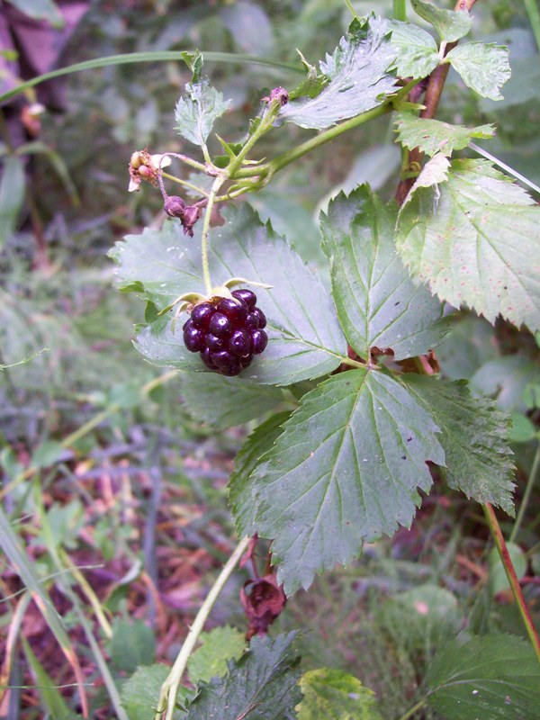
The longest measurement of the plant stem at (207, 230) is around 2.3 centimeters.
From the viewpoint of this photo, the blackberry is 15.3 centimeters away.
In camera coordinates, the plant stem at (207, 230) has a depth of 16.3 centimeters.
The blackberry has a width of 1.5 centimeters.
